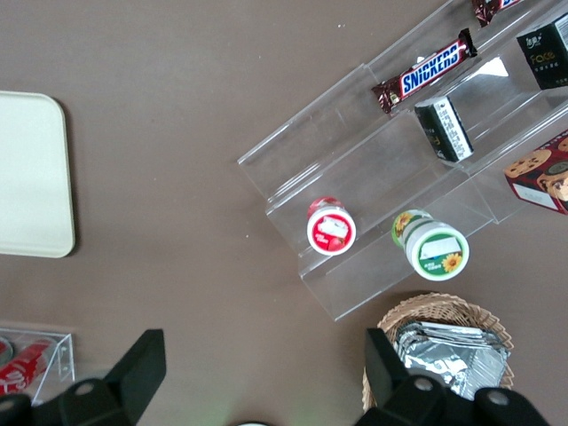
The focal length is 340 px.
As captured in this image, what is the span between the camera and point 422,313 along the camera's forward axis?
0.539m

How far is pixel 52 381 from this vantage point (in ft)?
2.106

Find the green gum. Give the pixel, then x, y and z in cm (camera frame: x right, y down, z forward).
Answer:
[435, 249], at (13.8, 3.4, 32.0)

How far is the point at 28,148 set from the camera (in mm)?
543

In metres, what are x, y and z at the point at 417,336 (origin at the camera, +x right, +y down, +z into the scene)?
(0.193, 0.184, 0.508)

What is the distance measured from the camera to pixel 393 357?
0.111 metres

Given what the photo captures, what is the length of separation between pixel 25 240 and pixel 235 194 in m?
0.374

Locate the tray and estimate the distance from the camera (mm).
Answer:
(31, 173), 552 mm

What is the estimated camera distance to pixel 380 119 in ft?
1.695

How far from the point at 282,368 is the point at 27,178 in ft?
1.781

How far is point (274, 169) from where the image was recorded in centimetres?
54.0

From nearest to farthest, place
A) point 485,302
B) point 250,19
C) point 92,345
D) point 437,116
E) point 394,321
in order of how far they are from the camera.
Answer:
point 437,116 → point 250,19 → point 394,321 → point 485,302 → point 92,345

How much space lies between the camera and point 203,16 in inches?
19.38

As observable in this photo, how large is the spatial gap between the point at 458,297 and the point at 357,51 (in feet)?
1.416

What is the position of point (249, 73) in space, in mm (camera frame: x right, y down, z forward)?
(-57, -209, 508)

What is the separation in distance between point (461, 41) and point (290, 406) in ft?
2.177

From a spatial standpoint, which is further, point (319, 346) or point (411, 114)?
point (319, 346)

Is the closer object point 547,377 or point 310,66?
point 310,66

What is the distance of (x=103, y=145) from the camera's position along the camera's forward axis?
0.540 metres
